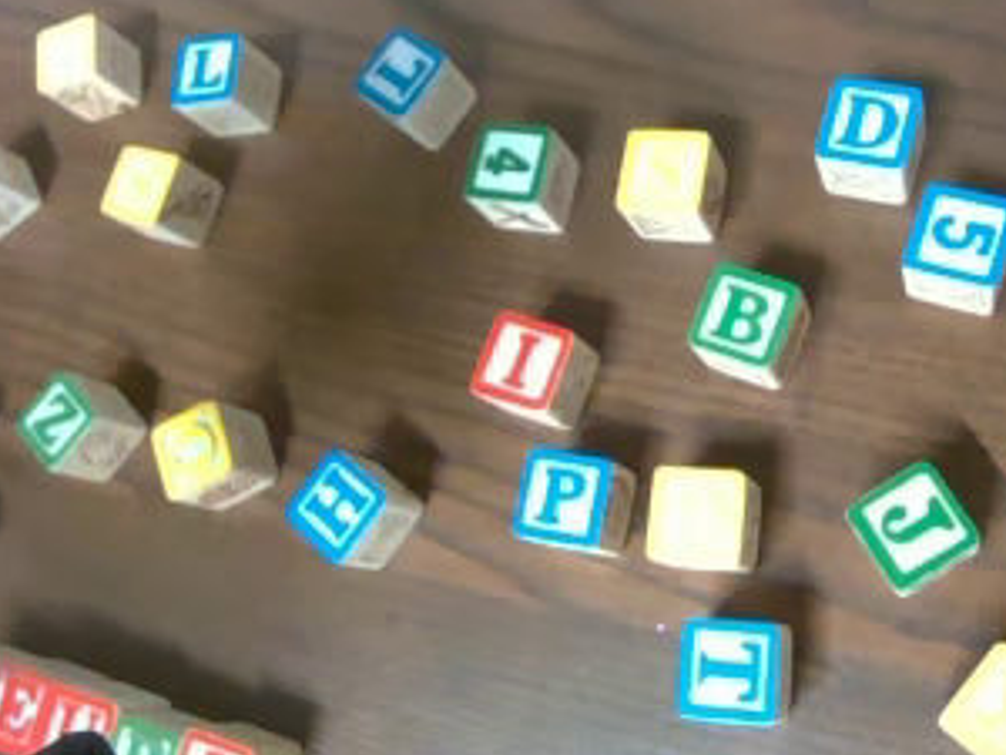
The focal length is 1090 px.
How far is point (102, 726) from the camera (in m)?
0.389
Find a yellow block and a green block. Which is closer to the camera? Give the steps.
Yellow block: pixel (196, 461), depth ≈ 40.4 cm
Green block: pixel (910, 525), depth ≈ 32.6 cm
Comparison: 32.6 < 40.4
Closer to the camera: green block
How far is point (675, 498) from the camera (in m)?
0.348
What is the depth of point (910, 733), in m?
0.341
